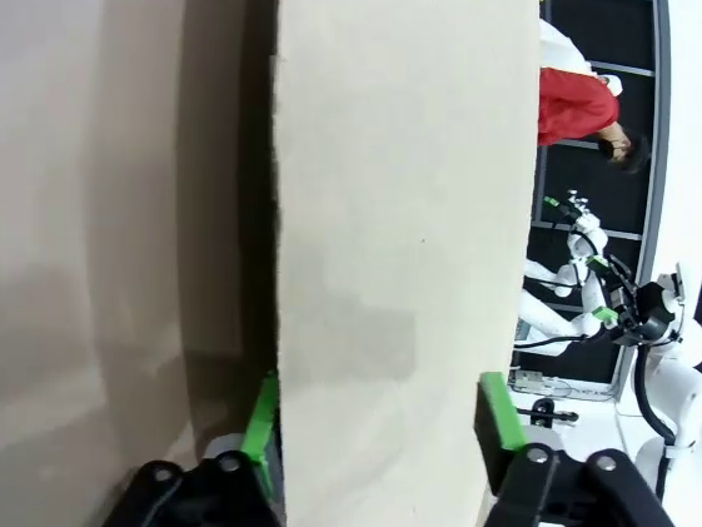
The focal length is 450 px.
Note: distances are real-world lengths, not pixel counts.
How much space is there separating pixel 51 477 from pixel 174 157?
0.299 feet

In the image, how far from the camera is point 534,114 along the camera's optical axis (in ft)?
0.585

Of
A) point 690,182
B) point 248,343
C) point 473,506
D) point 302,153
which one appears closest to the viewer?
point 302,153

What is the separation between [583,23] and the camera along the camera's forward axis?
364.7 cm

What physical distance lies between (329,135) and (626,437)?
4.861 metres

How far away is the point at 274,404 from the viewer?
4.99 inches

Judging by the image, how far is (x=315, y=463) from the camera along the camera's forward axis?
0.135 metres

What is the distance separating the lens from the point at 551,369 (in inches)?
183.74

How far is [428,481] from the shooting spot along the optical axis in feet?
0.603

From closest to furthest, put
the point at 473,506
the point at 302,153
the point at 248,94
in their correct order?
the point at 302,153 < the point at 248,94 < the point at 473,506

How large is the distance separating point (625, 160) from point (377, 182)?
2356 mm

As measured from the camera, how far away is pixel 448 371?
6.86 inches

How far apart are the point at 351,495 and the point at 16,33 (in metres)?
0.170

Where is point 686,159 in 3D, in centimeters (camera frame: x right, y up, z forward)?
(327.0, 104.1, 350.7)

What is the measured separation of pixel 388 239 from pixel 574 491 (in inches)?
3.54

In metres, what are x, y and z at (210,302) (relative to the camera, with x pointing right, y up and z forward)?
(-0.047, -0.013, 0.146)

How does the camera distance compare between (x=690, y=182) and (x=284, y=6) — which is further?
(x=690, y=182)

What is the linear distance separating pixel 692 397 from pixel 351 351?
0.744m

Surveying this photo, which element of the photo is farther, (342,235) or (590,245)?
(590,245)

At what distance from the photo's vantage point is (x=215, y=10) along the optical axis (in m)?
0.123

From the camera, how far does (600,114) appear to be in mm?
1860

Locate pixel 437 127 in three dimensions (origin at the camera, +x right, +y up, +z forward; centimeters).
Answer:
(2.8, 4.5, 14.4)

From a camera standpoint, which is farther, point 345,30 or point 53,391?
point 345,30
